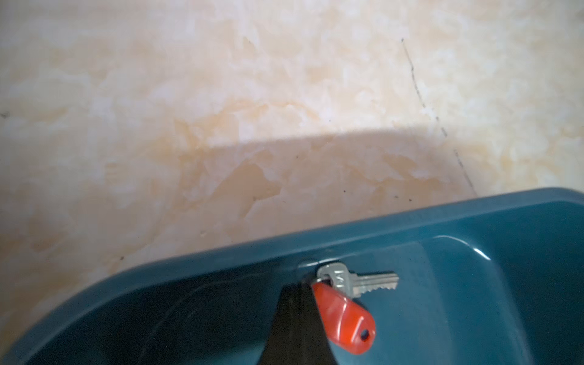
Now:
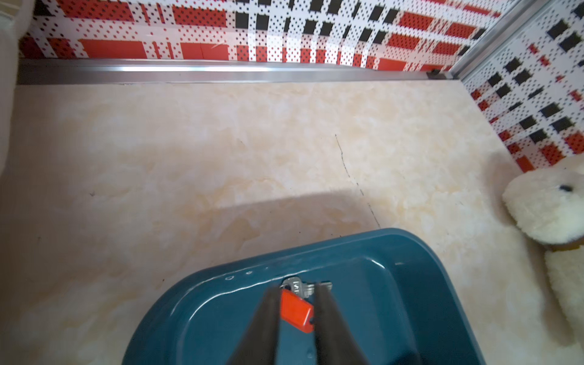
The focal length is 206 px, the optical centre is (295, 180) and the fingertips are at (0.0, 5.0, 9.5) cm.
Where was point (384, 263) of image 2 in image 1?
[486, 248]
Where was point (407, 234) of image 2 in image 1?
[577, 201]
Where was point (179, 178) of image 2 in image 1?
[148, 95]
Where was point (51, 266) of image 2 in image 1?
out of view
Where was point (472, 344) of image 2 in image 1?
out of view
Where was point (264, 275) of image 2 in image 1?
[286, 260]
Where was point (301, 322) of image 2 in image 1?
[347, 338]
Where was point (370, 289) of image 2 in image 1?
[458, 285]
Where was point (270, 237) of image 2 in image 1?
[297, 196]
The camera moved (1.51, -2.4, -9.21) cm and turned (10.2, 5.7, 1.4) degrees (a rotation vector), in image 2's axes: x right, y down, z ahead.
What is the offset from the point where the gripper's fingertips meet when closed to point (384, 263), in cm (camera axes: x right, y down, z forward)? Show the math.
Same point in image 1: (486, 248)
Lens distortion: small
Without the rotation = (486, 248) rotated by (-10.2, -5.7, -1.4) degrees = (465, 279)
Parallax in x = 465 - 384 = 81 px
Pixels from centre = 465 - 295 = 170 px
Depth = (focal length * move right - pixels from centre * move ahead) / parallax = (206 * 1.51 - 170 * (-9.21)) / 81 = (311.06 - (-1565.7)) / 81 = 1876.76 / 81 = 23.2 cm
Right of the camera ≈ 10.1 cm
Down from the camera ≈ 8.8 cm
Offset = (right, down, depth) - fingertips = (10.1, 8.8, 23.2) - (0.0, 5.0, 9.5) = (10.1, 3.8, 13.7) cm
Between the fingers? no
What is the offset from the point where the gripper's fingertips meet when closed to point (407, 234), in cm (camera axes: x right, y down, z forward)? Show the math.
Same point in image 1: (577, 201)
Lens distortion: small
Without the rotation = (577, 201) rotated by (-10.2, -5.7, -1.4) degrees = (533, 228)
Parallax in x = 533 - 407 = 126 px
Pixels from centre = 533 - 295 = 238 px
Depth = (focal length * move right - pixels from centre * move ahead) / parallax = (206 * 1.51 - 238 * (-9.21)) / 126 = (311.06 - (-2191.98)) / 126 = 2503.04 / 126 = 19.9 cm
Right of the camera ≈ 10.9 cm
Down from the camera ≈ 4.9 cm
Offset = (right, down, depth) - fingertips = (10.9, 4.9, 19.9) - (0.0, 5.0, 9.5) = (10.9, -0.1, 10.4) cm
Between the fingers? no
